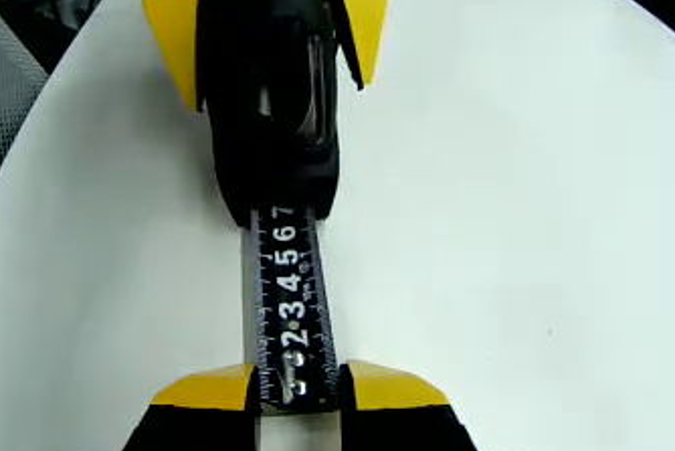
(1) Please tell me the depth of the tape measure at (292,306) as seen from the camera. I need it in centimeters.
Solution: 13
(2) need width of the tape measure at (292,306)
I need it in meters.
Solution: 0.02
